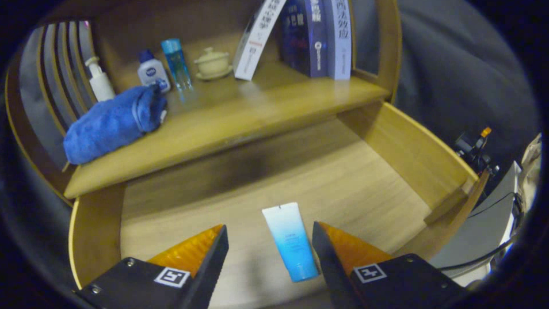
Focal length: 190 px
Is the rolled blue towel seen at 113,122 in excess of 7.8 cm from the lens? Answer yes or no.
Yes
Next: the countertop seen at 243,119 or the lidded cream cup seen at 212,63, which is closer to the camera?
The countertop
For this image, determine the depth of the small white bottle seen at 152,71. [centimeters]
31.2 cm
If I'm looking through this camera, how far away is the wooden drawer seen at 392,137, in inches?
10.5 in
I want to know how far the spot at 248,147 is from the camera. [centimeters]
34.6 cm
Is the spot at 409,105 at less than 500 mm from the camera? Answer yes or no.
No
